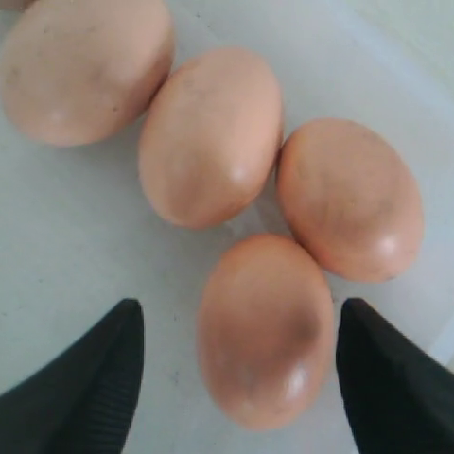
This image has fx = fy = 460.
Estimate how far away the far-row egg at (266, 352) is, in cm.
12.8
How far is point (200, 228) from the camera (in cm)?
13.8
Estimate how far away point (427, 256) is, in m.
0.177
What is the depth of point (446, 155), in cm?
18.3
